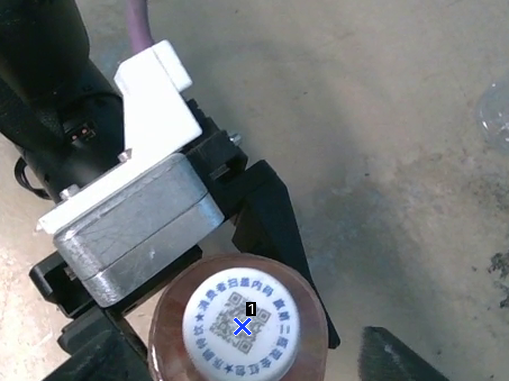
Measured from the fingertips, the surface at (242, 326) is 1.1 centimeters away.
